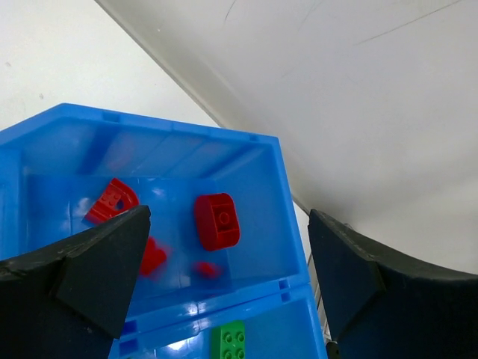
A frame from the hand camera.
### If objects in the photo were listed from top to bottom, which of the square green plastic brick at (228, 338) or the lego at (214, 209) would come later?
The square green plastic brick

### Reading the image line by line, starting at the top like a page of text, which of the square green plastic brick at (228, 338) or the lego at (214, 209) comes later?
The square green plastic brick

